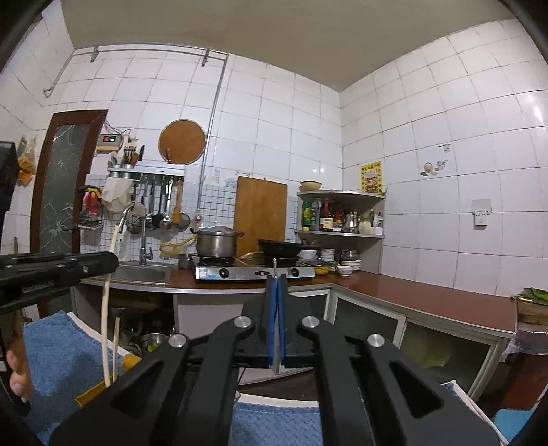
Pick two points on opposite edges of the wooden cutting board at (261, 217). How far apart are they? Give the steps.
Actual size ≈ 42.0 cm
Edge pixels: (234, 216), (285, 218)
Size in the image = √((285 − 234)² + (218 − 216)²) = 51 px
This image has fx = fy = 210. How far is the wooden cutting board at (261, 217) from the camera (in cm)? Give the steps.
Depth = focal length × actual size ÷ size in the image = 210 × 42.0 ÷ 51 = 172.9 cm
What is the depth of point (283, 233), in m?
1.723
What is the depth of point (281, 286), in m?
0.110
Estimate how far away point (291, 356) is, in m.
0.064
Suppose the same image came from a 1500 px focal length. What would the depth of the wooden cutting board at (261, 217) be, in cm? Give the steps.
Depth = focal length × actual size ÷ size in the image = 1500 × 42.0 ÷ 51 = 1235.3 cm
